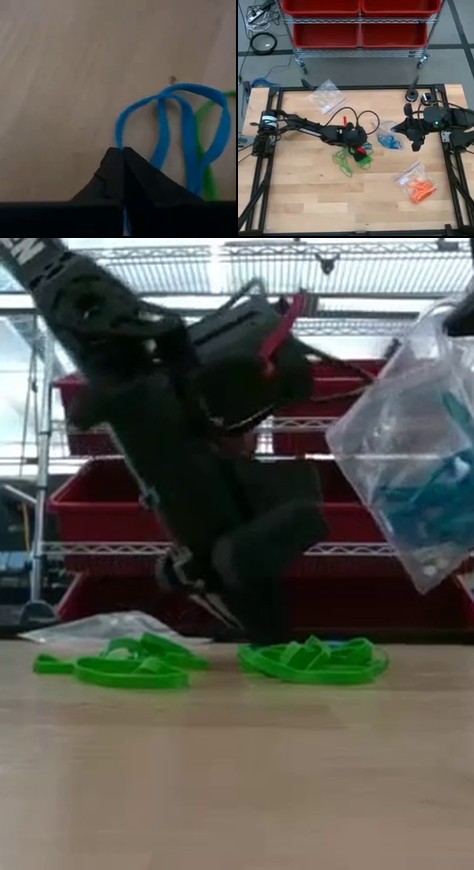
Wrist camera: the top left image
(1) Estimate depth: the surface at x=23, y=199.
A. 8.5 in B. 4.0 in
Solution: B.
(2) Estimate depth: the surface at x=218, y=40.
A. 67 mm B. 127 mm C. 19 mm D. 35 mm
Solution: B.
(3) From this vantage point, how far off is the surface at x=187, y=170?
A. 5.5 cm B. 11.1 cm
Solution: B.
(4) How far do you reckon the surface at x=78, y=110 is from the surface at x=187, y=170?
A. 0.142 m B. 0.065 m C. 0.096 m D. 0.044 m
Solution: B.
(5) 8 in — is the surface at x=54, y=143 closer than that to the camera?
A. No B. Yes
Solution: B.
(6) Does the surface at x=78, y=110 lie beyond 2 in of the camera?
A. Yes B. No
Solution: A.
